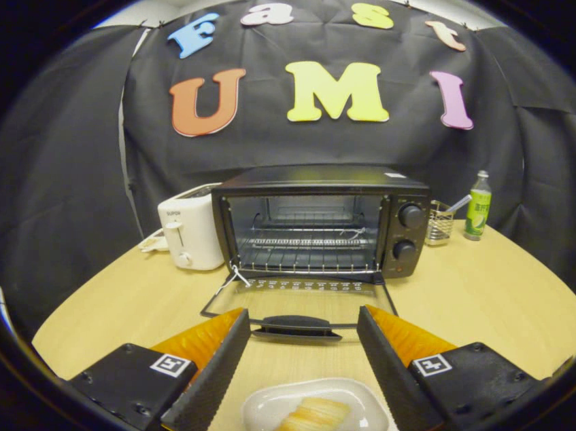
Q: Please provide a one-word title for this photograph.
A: Kitchenette
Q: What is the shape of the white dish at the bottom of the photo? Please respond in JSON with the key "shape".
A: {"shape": "oval"}
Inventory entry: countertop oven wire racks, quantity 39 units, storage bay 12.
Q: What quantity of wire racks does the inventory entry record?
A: 39 units
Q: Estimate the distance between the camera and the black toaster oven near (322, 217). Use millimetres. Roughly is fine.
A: 538 mm.
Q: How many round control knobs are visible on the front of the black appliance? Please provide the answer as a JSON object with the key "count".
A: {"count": 2}
